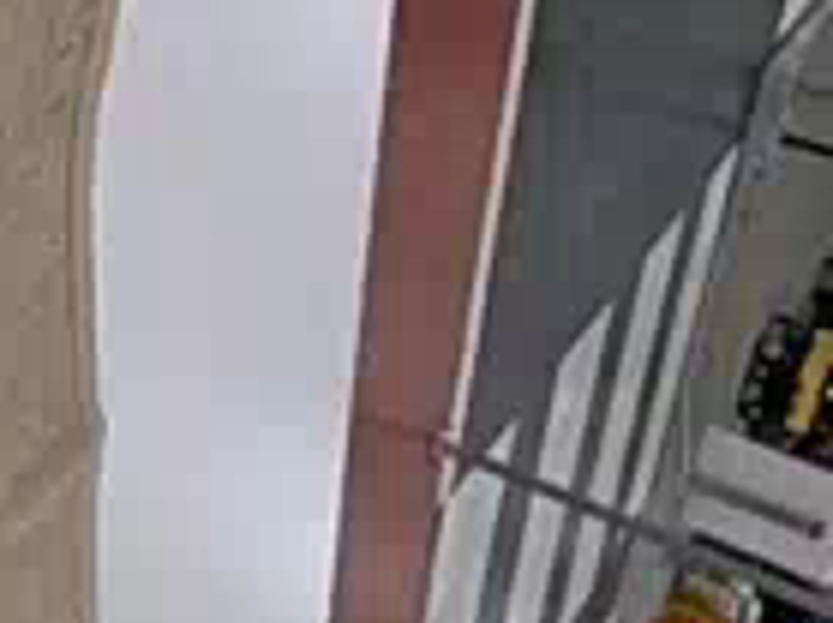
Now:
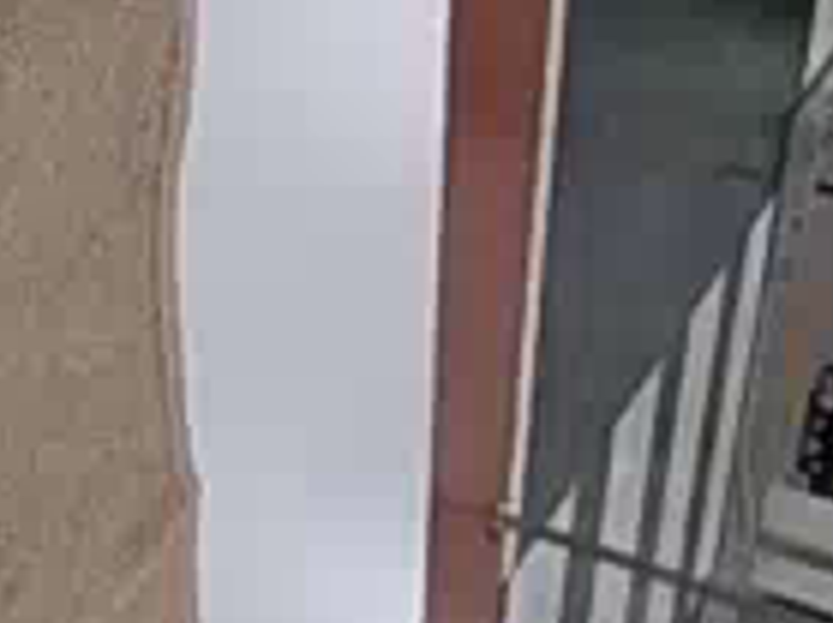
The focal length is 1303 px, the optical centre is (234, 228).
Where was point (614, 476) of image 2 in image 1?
[556, 410]
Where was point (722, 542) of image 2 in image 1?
[655, 480]
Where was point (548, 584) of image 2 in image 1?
[482, 511]
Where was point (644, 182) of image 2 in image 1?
[610, 122]
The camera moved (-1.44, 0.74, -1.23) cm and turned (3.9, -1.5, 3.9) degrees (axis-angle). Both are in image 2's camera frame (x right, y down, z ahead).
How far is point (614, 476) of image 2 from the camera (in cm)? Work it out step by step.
In image 1: (556, 410)
Lens distortion: small
Corrected for the turn = (556, 410) rotated by (-3.9, 1.5, -3.9) degrees = (611, 479)
Parallax in x = 611 - 614 = -3 px, too small to triangulate
Depth by eye: about 481.1 cm
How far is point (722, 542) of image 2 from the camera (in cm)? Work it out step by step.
In image 1: (655, 480)
Lens distortion: small
Corrected for the turn = (655, 480) rotated by (-3.9, 1.5, -3.9) degrees = (719, 545)
Parallax in x = 719 - 722 = -3 px, too small to triangulate
Depth by eye: about 715.3 cm
